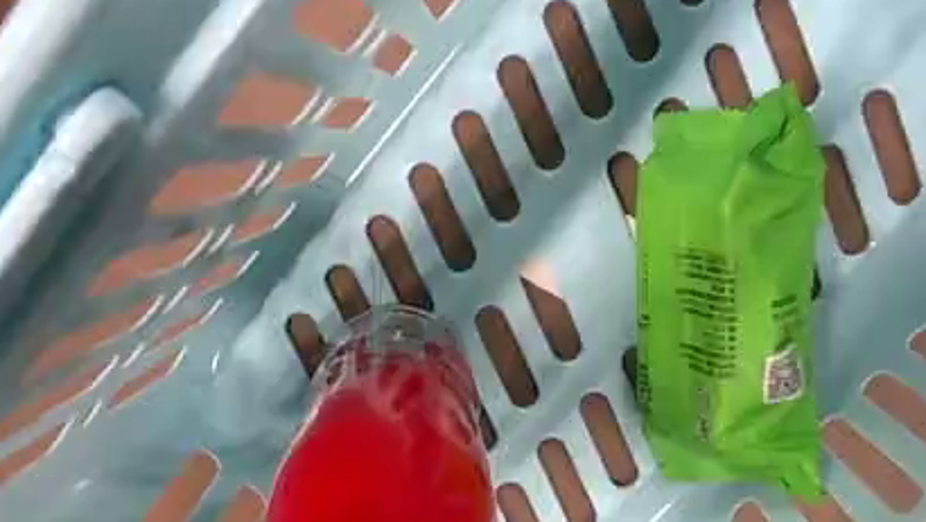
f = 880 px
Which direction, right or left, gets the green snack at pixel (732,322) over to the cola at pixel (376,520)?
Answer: left
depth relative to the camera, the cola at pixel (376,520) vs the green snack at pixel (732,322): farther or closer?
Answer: closer
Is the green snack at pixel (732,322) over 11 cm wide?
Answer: no
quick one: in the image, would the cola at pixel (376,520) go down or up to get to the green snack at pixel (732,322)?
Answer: up
